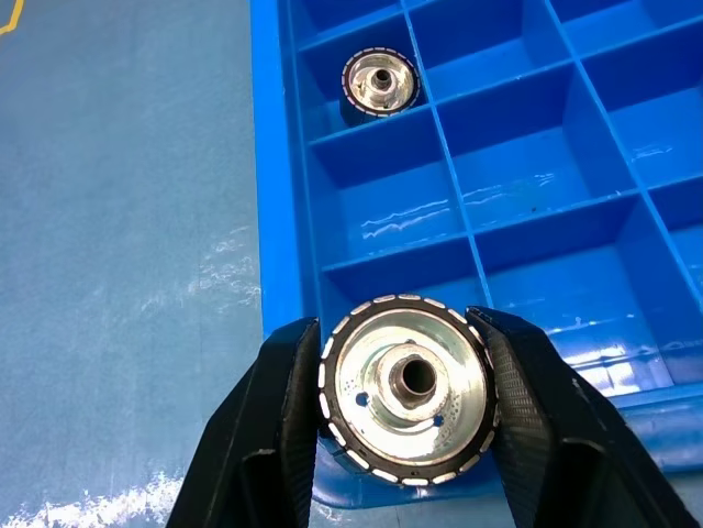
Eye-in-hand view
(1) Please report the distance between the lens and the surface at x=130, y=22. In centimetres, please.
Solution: 35.5 centimeters
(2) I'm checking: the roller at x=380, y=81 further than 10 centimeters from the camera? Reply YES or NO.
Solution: YES
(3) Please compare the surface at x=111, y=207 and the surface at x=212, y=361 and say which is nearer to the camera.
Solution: the surface at x=212, y=361
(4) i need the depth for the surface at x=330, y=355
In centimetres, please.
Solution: 9.1 centimeters
